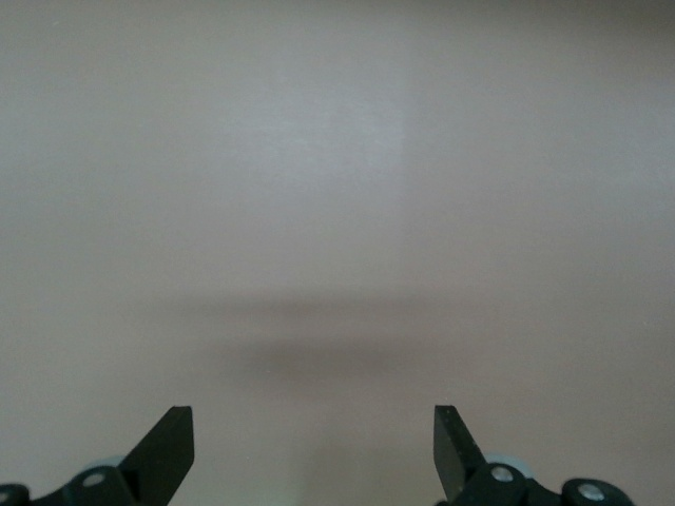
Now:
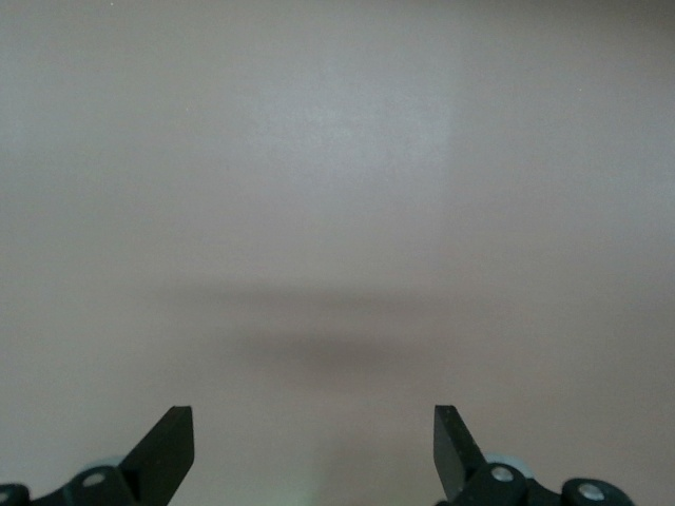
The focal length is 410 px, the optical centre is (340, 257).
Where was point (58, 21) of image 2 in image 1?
[0, 41]
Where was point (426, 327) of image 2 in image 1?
[393, 330]
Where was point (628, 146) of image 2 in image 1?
[577, 142]
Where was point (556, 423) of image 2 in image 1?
[527, 418]
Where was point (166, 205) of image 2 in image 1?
[123, 222]
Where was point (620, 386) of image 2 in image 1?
[587, 377]
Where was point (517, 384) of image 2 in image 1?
[486, 381]
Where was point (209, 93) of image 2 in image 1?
[161, 108]
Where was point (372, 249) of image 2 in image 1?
[335, 256]
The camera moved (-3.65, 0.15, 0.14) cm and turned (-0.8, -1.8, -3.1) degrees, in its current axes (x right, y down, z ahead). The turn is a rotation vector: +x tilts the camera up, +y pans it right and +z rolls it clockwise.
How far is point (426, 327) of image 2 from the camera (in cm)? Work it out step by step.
In image 1: (393, 330)
Lens distortion: small
Without the rotation = (393, 330) rotated by (0.8, 1.8, 3.1) degrees = (402, 328)
Disparity in x = 402 − 426 = -24 px
Pixels from centre = 402 − 340 = 62 px
Depth = (focal length × move right − pixels from centre × move ahead) / disparity = (410 × (-3.65) − 62 × 0.14) / (-24) = (-1496.5 − 8.68) / (-24) = -1505.18 / (-24) = 62.7 cm
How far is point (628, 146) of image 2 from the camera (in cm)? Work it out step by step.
In image 1: (577, 142)
Lens distortion: small
Without the rotation = (577, 142) rotated by (0.8, 1.8, 3.1) degrees = (602, 147)
Disparity in x = 602 − 628 = -26 px
Pixels from centre = 602 − 340 = 262 px
Depth = (focal length × move right − pixels from centre × move ahead) / disparity = (410 × (-3.65) − 262 × 0.14) / (-26) = (-1496.5 − 36.68) / (-26) = -1533.18 / (-26) = 59.0 cm
